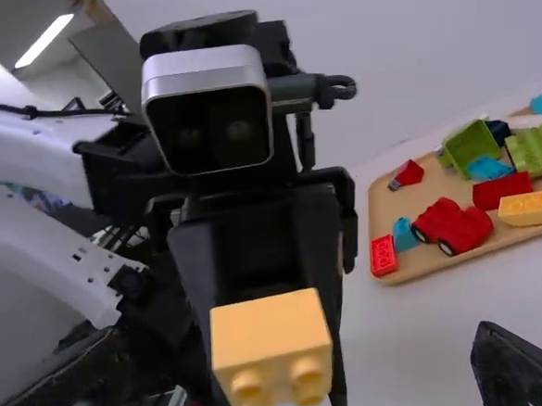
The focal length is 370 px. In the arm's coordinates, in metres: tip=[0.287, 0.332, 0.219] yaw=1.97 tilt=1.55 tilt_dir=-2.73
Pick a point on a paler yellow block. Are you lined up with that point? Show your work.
Paler yellow block: at (272, 340)
Where the gripper would land if lowered straight down: (304, 348)
Error right in the image ~ -0.007 m
Error up in the image ~ 0.003 m
Image right, in the arm's axes = (cos(yaw), sin(yaw)) = (cos(1.97), sin(1.97)) = (-0.389, 0.921)
Image up, in the arm's axes = (-sin(yaw), cos(yaw)) = (-0.921, -0.389)
Move = error right * image right + error up * image up = -0.007 * (-0.389, 0.921) + 0.003 * (-0.921, -0.389) = (0.000, -0.008) m
Target = tip + move = (0.287, 0.332) + (0.000, -0.008) = (0.287, 0.324) m
Length of the move = sqrt(0.000**2 + (-0.008)**2) = 0.008 m
Lined up (within 0.02 m)? 0.008 < 0.02, so yes
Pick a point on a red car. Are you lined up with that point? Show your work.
Red car: at (460, 230)
Where the gripper would land if lowered straight down: (304, 348)
Error right in the image ~ 0.084 m
Error up in the image ~ 0.298 m
Image right, in the arm's axes = (cos(yaw), sin(yaw)) = (cos(1.97), sin(1.97)) = (-0.389, 0.921)
Image up, in the arm's axes = (-sin(yaw), cos(yaw)) = (-0.921, -0.389)
Move = error right * image right + error up * image up = 0.084 * (-0.389, 0.921) + 0.298 * (-0.921, -0.389) = (-0.307, -0.039) m
Target = tip + move = (0.287, 0.332) + (-0.307, -0.039) = (-0.020, 0.293) m
Length of the move = sqrt((-0.307)**2 + (-0.039)**2) = 0.309 m
Lined up (within 0.02 m)? 0.309 >= 0.02, so no
